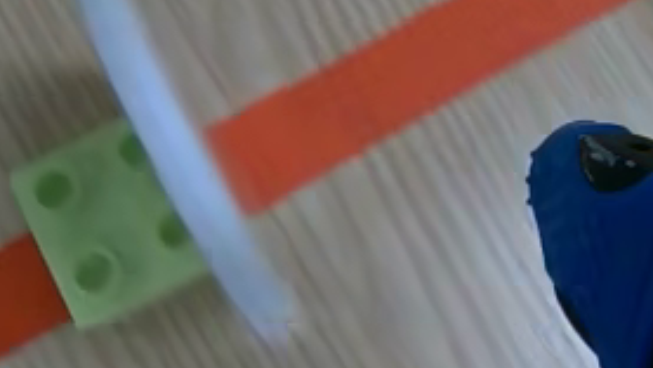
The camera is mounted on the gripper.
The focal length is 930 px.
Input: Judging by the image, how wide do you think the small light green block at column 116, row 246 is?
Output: About 2.6 centimetres across.
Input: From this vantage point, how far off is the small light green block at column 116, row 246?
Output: It's about 18.3 centimetres away.
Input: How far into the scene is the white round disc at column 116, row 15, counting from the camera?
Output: 19.9 centimetres or so.
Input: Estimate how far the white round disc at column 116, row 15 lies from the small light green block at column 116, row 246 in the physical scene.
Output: I'd say 5.1 centimetres.
